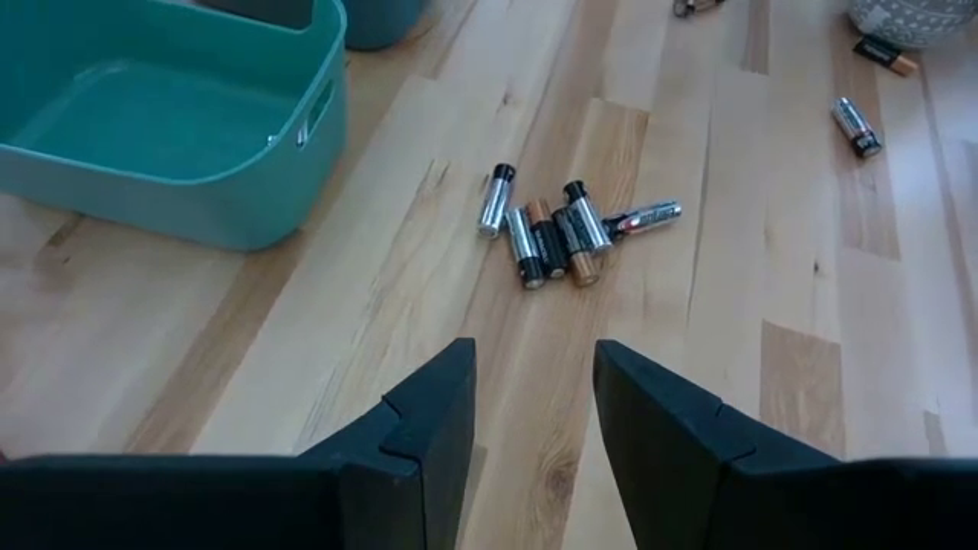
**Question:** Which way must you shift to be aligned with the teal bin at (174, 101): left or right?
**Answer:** Left.

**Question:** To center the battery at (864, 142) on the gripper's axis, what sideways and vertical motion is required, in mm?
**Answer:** 254 millimetres right, 28 millimetres up.

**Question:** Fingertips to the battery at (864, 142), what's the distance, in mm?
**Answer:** 370 millimetres.

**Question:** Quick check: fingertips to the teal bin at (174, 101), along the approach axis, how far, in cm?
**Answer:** 24.5 centimetres.

